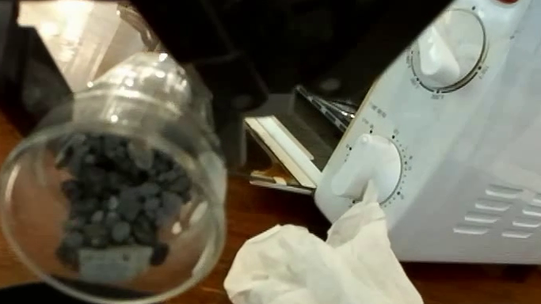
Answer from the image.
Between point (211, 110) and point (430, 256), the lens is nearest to point (211, 110).
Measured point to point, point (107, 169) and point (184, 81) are 3.0 cm apart.
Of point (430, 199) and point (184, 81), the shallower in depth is point (184, 81).
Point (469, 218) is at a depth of 32.8 cm.
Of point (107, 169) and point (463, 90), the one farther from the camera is point (463, 90).
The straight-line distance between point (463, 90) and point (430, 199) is 5.8 cm.
